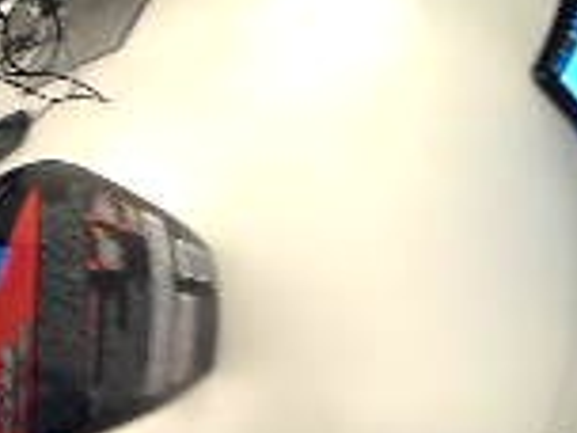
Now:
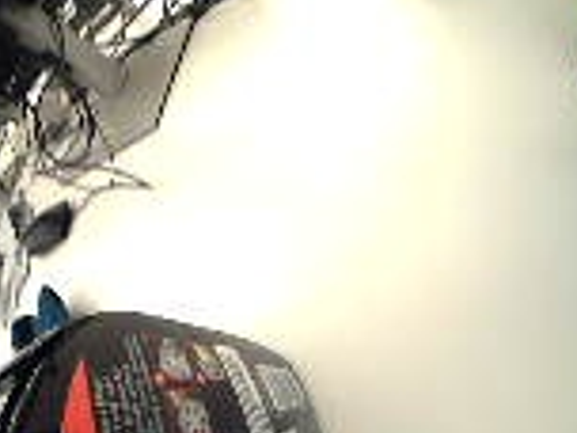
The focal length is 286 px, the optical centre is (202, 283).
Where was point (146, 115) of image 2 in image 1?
[113, 33]
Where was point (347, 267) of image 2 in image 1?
[265, 179]
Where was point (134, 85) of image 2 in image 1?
[107, 3]
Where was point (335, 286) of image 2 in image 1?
[253, 193]
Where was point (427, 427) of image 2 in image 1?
[319, 323]
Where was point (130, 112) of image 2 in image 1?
[99, 28]
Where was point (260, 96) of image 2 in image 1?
[221, 27]
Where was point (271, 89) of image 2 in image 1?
[233, 22]
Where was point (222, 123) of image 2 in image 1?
[182, 47]
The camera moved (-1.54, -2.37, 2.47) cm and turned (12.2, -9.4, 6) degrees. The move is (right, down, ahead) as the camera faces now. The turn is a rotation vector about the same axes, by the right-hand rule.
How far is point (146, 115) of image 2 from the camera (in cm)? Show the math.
Match in image 1: (113, 33)
Lens distortion: too large to triangulate
Depth ~ 27.5 cm
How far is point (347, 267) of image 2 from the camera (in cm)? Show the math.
Match in image 1: (265, 179)
Lens distortion: too large to triangulate
Depth ~ 13.8 cm
